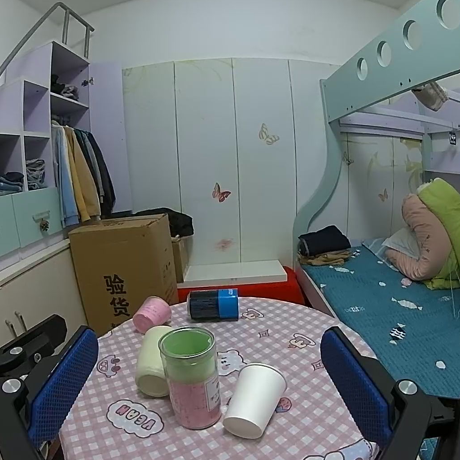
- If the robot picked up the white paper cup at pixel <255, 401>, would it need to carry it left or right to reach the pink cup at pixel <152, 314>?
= left
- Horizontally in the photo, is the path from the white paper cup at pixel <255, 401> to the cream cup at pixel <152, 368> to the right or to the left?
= left
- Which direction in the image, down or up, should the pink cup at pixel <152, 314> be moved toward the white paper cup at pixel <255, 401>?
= down
